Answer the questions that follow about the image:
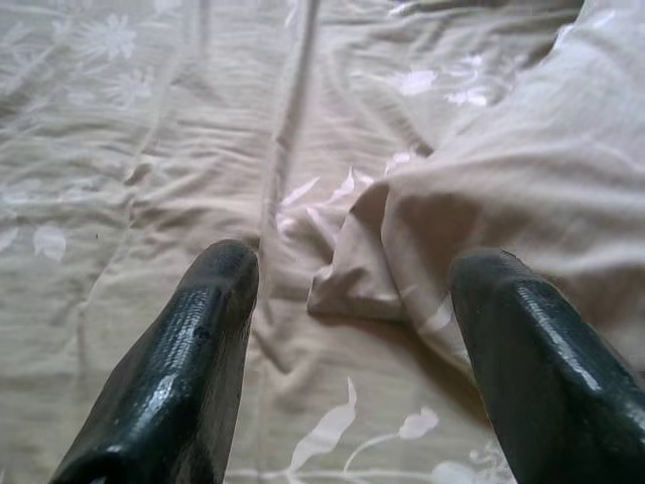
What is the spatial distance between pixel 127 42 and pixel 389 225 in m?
0.441

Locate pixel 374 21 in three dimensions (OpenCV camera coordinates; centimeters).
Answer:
(7.2, -30.3, 55.8)

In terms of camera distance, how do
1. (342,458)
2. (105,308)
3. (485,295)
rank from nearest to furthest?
(485,295)
(342,458)
(105,308)

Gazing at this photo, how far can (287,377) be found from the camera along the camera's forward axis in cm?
30.2

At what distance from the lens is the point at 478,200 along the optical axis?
27.4cm

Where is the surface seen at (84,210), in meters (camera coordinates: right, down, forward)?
(-0.224, -0.028, 0.379)

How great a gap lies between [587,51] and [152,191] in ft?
1.419

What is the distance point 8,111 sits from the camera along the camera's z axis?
0.447 metres

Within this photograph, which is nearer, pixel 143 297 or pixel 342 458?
pixel 342 458

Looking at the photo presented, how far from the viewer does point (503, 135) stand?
0.313 metres

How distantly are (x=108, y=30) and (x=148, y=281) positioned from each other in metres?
0.392

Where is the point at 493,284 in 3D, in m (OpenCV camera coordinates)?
(0.034, 0.009, 0.080)

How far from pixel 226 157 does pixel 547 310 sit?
38.8 centimetres

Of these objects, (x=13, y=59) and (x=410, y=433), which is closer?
(x=410, y=433)

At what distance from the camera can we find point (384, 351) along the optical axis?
0.311 m

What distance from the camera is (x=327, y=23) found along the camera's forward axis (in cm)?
55.3

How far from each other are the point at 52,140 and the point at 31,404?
0.273 meters

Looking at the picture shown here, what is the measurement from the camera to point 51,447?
276mm

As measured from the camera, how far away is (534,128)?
1.009 ft

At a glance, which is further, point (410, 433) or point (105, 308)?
point (105, 308)

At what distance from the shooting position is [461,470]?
266 mm

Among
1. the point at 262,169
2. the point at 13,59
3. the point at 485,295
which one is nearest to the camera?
the point at 485,295

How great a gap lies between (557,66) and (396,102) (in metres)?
0.165
